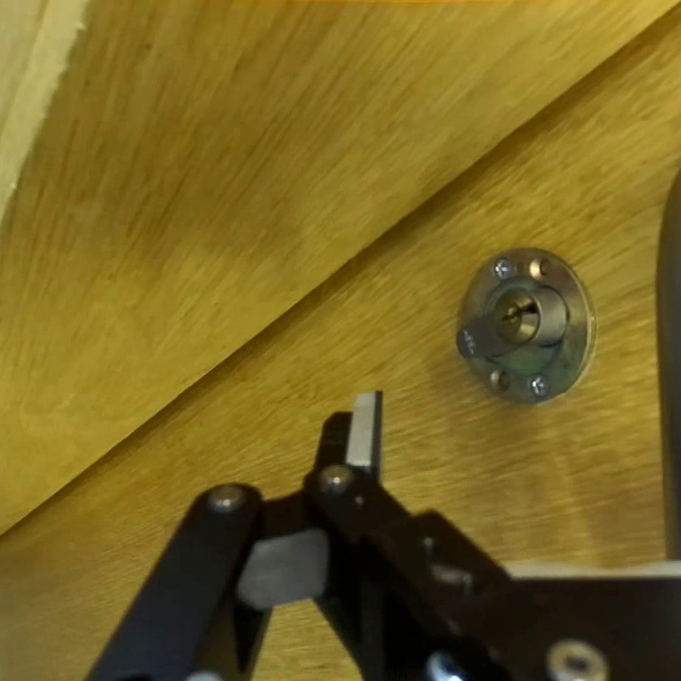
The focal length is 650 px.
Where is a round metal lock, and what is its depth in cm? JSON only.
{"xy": [526, 324], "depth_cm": 17.5}
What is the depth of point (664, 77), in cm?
16.2
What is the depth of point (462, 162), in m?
0.189
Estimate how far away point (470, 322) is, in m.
0.193
